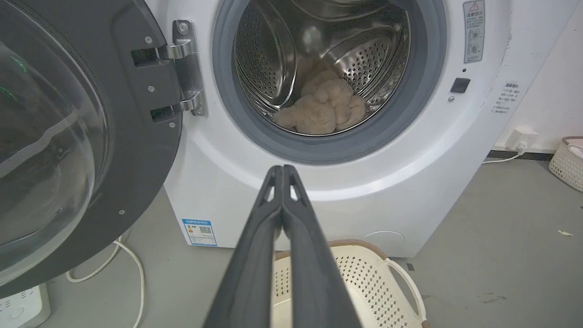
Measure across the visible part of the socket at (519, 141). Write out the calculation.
Actual size ≈ 10.8 cm
Endpoints: (515, 149), (528, 128)
Size in pixels = √((528 − 515)² + (149 − 128)²) = 25 px
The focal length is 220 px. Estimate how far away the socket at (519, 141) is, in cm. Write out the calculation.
Depth = focal length × actual size ÷ size in pixels = 220 × 10.8 ÷ 25 = 95.0 cm
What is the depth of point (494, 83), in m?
0.306
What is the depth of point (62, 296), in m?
0.496
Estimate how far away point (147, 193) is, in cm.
34.2
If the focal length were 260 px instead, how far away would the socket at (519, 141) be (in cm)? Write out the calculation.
Depth = focal length × actual size ÷ size in pixels = 260 × 10.8 ÷ 25 = 112.3 cm
